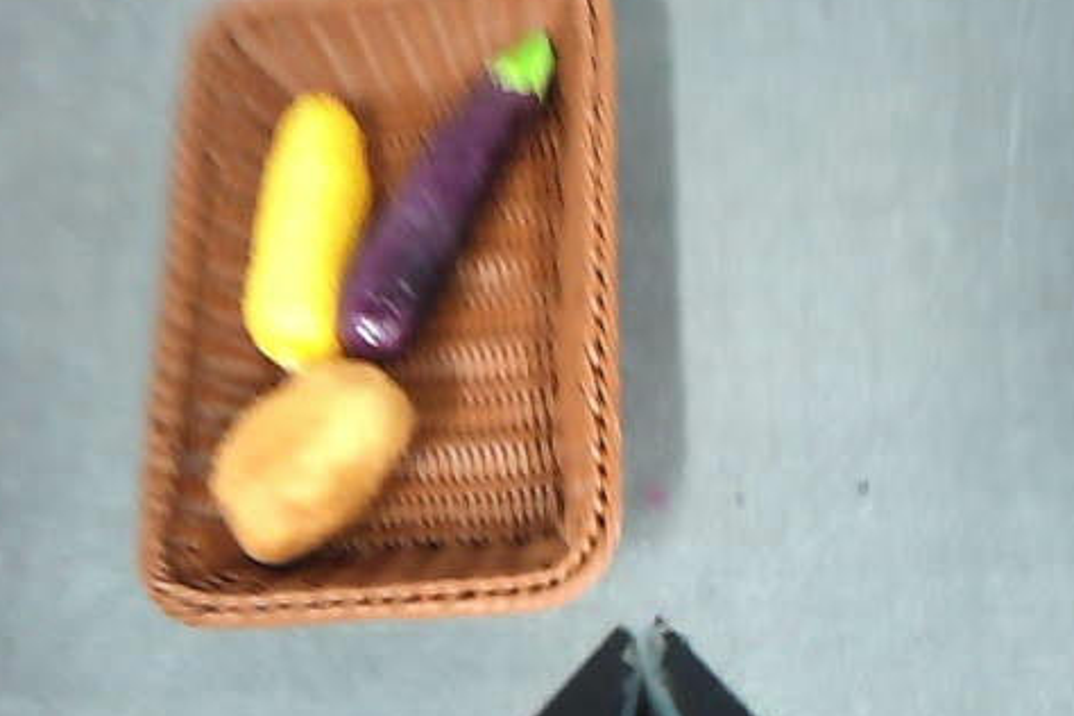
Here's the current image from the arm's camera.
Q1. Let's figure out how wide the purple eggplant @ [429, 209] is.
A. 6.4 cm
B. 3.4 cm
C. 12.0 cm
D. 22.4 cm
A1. B

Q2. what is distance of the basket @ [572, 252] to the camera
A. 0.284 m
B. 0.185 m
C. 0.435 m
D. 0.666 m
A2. C

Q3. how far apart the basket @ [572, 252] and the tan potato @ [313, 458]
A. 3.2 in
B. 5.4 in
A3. B

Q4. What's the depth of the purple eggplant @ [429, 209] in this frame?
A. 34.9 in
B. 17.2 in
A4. B

